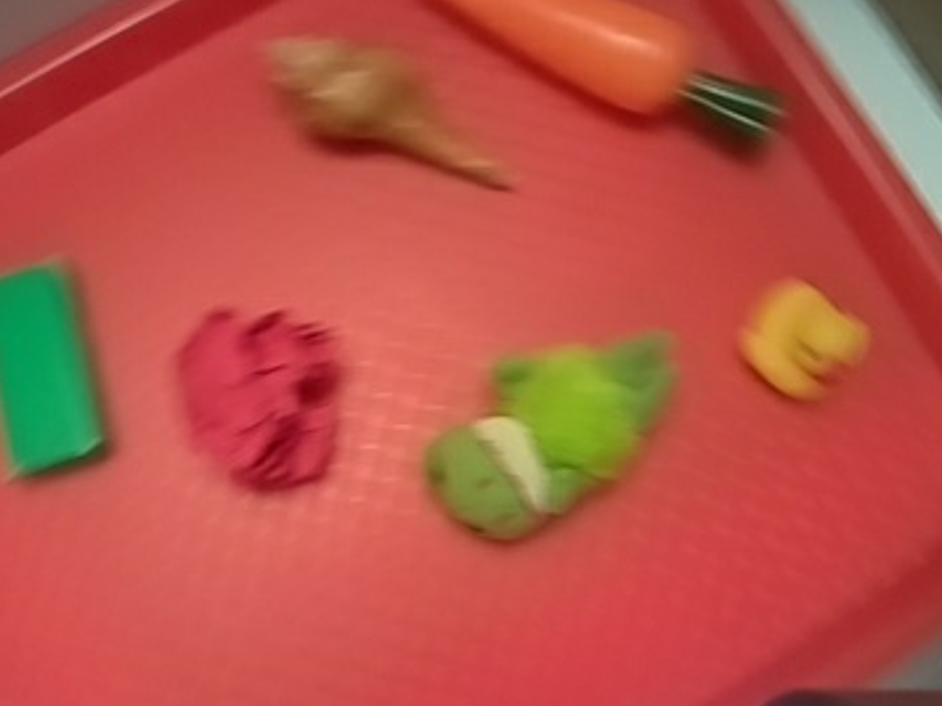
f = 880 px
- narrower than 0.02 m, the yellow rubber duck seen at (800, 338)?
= no
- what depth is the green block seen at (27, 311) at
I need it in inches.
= 10
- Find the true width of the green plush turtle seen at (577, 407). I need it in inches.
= 2
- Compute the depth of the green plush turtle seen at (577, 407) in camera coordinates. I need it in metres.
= 0.24
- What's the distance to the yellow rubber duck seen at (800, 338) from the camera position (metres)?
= 0.25
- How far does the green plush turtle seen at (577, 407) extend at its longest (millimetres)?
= 67
